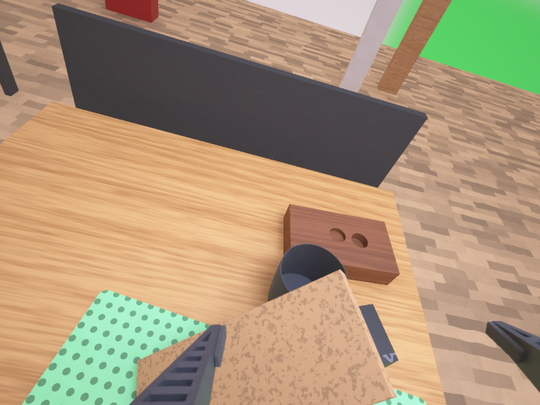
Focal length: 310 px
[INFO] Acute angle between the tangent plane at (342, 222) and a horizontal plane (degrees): 0
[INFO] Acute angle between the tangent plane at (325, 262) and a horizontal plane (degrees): 89
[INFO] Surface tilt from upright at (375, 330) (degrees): 90
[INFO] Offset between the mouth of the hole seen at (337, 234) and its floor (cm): 0.8
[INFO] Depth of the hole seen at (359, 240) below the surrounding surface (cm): 1.5
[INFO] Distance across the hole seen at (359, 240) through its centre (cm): 2.9
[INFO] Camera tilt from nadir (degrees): 44
